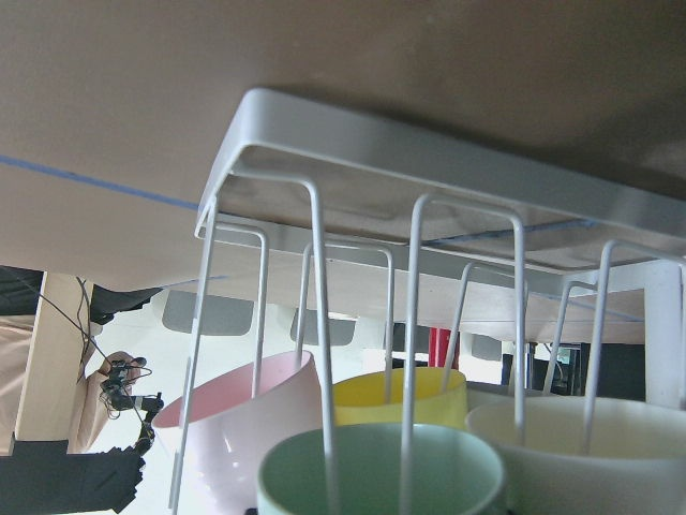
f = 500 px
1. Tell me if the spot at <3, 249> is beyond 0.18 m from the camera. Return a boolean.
True
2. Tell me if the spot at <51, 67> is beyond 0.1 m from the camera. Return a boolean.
True
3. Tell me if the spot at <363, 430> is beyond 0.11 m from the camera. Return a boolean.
True
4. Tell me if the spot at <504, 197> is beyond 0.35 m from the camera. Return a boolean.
False
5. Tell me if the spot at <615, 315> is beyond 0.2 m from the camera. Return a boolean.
True
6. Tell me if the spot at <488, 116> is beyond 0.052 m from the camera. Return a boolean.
True
